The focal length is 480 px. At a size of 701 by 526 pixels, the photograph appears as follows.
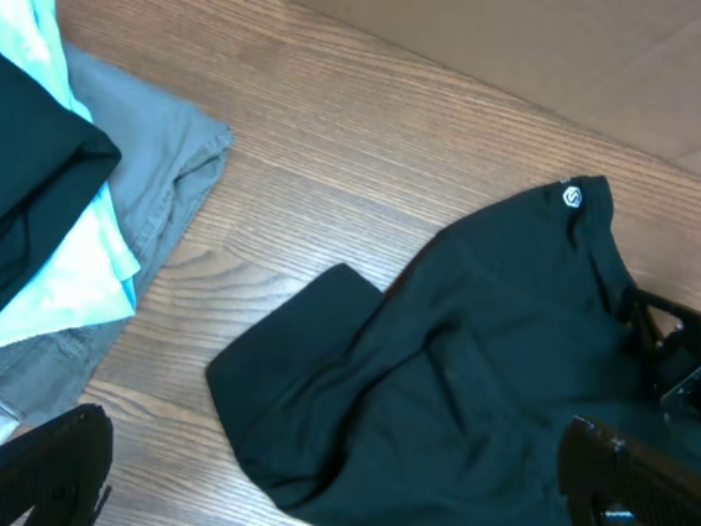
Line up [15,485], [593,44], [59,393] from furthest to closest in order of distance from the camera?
[593,44]
[59,393]
[15,485]

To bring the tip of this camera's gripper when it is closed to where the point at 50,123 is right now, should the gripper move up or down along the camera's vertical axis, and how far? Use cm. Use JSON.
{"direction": "up", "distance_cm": 11.1}

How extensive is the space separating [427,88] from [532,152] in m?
0.126

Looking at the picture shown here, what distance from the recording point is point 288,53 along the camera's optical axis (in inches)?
17.38

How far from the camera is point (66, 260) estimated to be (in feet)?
0.953

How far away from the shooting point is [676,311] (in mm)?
400

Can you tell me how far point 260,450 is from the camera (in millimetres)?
357

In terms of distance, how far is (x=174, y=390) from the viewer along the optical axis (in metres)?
0.363

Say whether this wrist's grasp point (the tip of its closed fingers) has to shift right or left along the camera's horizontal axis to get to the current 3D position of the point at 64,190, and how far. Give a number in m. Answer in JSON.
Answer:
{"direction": "left", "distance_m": 0.169}

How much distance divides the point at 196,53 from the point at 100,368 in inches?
11.06

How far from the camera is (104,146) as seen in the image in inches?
10.64

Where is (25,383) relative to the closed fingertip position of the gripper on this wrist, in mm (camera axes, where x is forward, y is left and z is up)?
(180, 190, -38)

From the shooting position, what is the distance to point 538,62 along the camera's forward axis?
17.04 inches

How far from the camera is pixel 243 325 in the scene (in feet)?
1.263

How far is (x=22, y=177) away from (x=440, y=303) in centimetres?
32.0

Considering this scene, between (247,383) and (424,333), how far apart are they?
154 millimetres

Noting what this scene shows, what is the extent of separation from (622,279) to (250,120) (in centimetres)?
39.0

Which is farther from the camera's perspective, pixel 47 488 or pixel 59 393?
pixel 59 393

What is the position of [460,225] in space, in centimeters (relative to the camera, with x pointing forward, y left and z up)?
(44.5, -10.2, 3.5)

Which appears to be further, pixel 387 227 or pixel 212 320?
pixel 387 227

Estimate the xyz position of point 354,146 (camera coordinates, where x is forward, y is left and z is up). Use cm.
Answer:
(44.0, -0.3, 10.7)

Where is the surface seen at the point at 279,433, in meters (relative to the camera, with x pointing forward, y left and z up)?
(0.363, 0.055, -0.131)

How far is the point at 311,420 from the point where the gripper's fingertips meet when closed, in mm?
292

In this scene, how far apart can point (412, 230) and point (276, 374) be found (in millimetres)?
177

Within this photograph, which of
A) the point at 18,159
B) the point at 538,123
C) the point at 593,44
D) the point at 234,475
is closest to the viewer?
the point at 18,159

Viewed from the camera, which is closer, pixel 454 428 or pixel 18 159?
pixel 18 159

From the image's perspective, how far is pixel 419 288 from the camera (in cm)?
41.9
